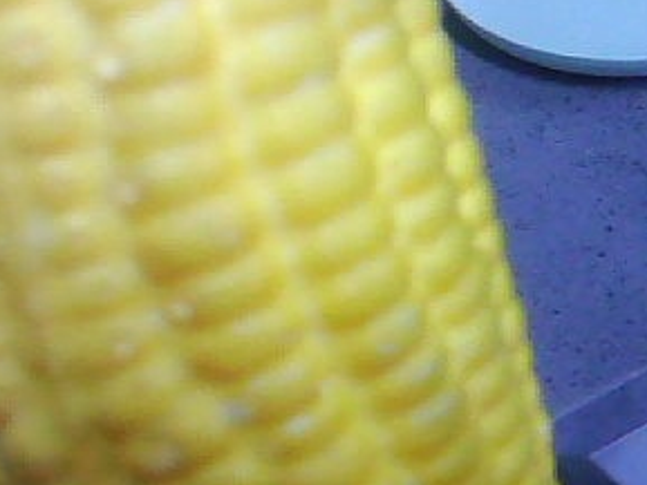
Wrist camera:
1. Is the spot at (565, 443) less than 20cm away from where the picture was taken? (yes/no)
No.
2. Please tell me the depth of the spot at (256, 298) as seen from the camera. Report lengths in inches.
3in.
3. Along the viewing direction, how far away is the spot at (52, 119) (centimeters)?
7cm.
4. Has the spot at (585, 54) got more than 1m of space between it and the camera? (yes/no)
No.
